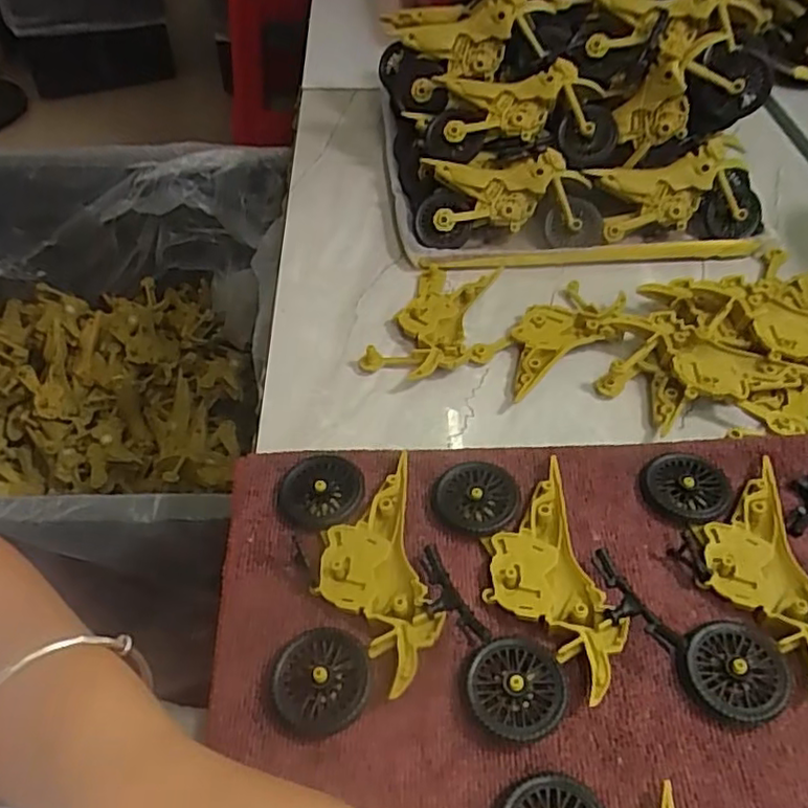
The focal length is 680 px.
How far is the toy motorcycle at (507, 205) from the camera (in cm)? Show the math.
Edge pixels: (414, 218), (602, 220)
Real size ≈ 12.2 cm
Size in pixels = √((602 − 414)² + (220 − 218)²) = 188 px
Depth = focal length × real size / size in pixels = 680 × 12.2 / 188 = 44.1 cm
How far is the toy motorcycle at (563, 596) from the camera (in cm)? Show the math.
Edge pixels: (553, 456), (594, 706)
Real size ≈ 10.4 cm
Size in pixels = √((594 − 553)² + (706 − 456)²) = 253 px
Depth = focal length × real size / size in pixels = 680 × 10.4 / 253 = 28.0 cm
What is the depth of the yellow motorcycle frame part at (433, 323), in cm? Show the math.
Edge pixels: (368, 345), (508, 345)
Real size ≈ 7.9 cm
Size in pixels = 508 − 368 = 140 px
Depth = focal length × real size / size in pixels = 680 × 7.9 / 140 = 38.4 cm
